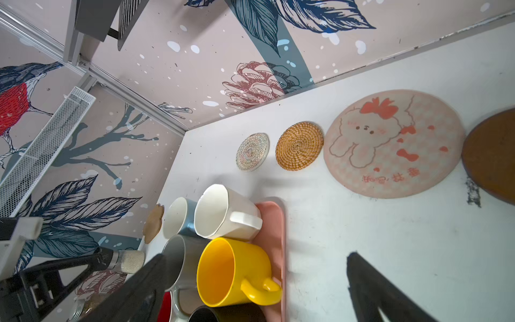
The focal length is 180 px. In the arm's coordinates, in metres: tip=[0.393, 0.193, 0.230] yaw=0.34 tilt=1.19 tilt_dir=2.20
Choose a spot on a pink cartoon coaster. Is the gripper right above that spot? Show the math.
Pink cartoon coaster: at (392, 148)
Spot straight below the gripper: (352, 282)
Error right in the image ≈ 0.106 m
Error up in the image ≈ 0.156 m
Image right, in the arm's axes = (cos(yaw), sin(yaw)) = (cos(0.34), sin(0.34)) = (0.943, 0.333)
Image up, in the arm's axes = (-sin(yaw), cos(yaw)) = (-0.333, 0.943)
Move = error right × image right + error up × image up = 0.106 × (0.943, 0.333) + 0.156 × (-0.333, 0.943) = (0.048, 0.182) m
New position = tip + move = (0.393, 0.193) + (0.048, 0.182) = (0.441, 0.375) m
Distance to move = √(0.048² + 0.182²) = 0.188 m
Lined up (within 0.02 m)? 0.188 ≥ 0.02, so no
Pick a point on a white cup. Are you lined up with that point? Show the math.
White cup: at (228, 216)
Spot straight below the gripper: (352, 282)
Error right in the image ≈ -0.129 m
Error up in the image ≈ 0.080 m
Image right, in the arm's axes = (cos(yaw), sin(yaw)) = (cos(0.34), sin(0.34)) = (0.943, 0.333)
Image up, in the arm's axes = (-sin(yaw), cos(yaw)) = (-0.333, 0.943)
Move = error right × image right + error up × image up = -0.129 × (0.943, 0.333) + 0.080 × (-0.333, 0.943) = (-0.148, 0.032) m
New position = tip + move = (0.393, 0.193) + (-0.148, 0.032) = (0.245, 0.225) m
Distance to move = √((-0.148)² + 0.032²) = 0.151 m
Lined up (within 0.02 m)? 0.151 ≥ 0.02, so no
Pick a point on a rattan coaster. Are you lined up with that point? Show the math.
Rattan coaster: at (301, 141)
Spot straight below the gripper: (352, 282)
Error right in the image ≈ -0.028 m
Error up in the image ≈ 0.236 m
Image right, in the arm's axes = (cos(yaw), sin(yaw)) = (cos(0.34), sin(0.34)) = (0.943, 0.333)
Image up, in the arm's axes = (-sin(yaw), cos(yaw)) = (-0.333, 0.943)
Move = error right × image right + error up × image up = -0.028 × (0.943, 0.333) + 0.236 × (-0.333, 0.943) = (-0.105, 0.213) m
New position = tip + move = (0.393, 0.193) + (-0.105, 0.213) = (0.288, 0.406) m
Distance to move = √((-0.105)² + 0.213²) = 0.237 m
Lined up (within 0.02 m)? 0.237 ≥ 0.02, so no
